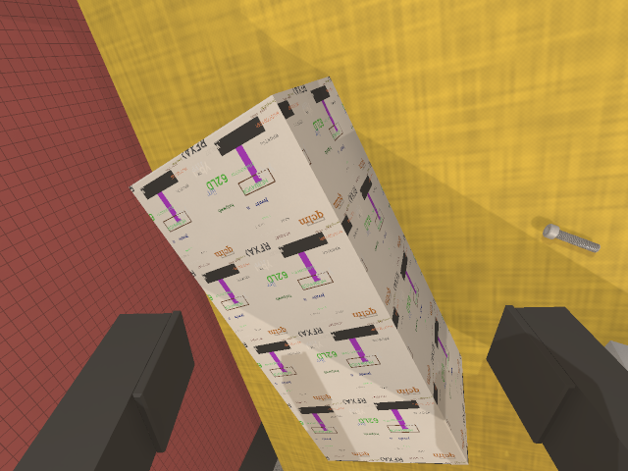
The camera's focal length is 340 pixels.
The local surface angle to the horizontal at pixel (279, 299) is 0 deg.
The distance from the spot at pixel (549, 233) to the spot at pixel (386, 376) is 11.5cm.
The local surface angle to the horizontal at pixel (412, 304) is 90 deg.
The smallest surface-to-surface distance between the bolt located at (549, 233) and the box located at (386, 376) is 7.0cm.
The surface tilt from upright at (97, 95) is 0 deg.
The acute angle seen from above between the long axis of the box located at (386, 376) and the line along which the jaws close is 60 deg.
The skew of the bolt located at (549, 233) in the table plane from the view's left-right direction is 15 deg.
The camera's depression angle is 55 deg.
